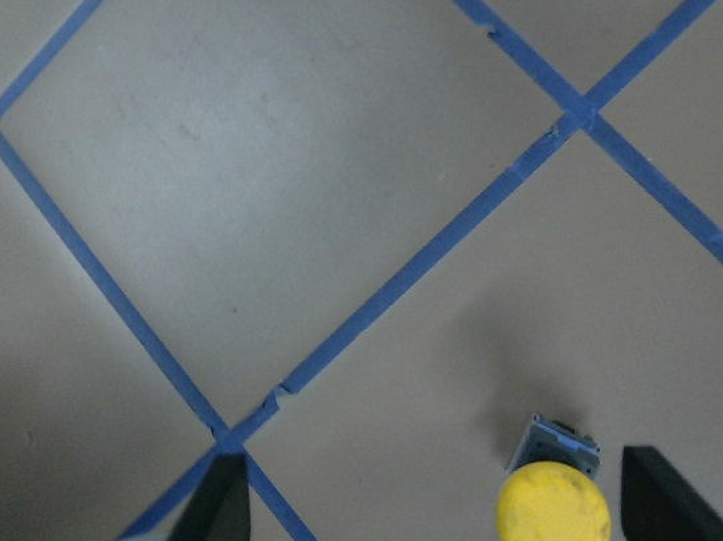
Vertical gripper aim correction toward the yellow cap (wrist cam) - Down
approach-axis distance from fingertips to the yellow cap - 5.5 cm
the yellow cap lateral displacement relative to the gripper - Right 4.7 cm
